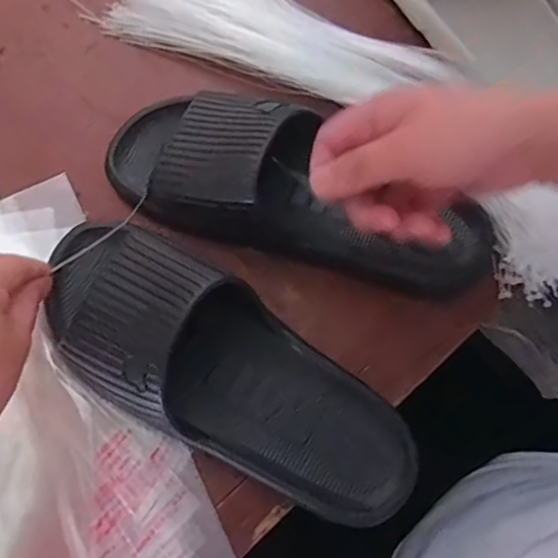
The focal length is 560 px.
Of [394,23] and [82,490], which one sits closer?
[82,490]

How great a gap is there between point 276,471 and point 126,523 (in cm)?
10.0

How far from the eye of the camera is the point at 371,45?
17.04 inches

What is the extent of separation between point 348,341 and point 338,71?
0.210 m

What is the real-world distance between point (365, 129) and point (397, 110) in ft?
0.072

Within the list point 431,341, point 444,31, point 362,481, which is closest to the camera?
point 362,481

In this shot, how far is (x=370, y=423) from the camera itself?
0.357 meters

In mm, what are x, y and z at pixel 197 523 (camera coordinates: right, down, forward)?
(-52, 155, 352)

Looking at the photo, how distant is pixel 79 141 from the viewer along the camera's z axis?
43.8cm

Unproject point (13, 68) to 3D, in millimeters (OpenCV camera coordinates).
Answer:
(-219, -174, 459)

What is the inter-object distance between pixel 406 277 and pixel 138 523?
0.803 feet

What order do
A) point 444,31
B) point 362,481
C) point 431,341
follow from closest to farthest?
point 362,481 → point 431,341 → point 444,31

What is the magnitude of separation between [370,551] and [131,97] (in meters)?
0.451

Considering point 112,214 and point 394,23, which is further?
point 394,23

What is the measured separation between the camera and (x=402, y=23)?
0.475 meters

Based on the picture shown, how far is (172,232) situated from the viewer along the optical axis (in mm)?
408

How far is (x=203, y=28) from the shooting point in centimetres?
45.1

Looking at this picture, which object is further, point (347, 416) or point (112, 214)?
point (112, 214)

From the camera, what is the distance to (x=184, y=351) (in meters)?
0.361

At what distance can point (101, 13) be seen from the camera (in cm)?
47.5

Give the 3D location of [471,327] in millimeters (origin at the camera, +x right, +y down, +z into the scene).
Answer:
(139, 35, 403)

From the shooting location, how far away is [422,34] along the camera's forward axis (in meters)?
0.467

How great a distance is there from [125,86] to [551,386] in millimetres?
1139
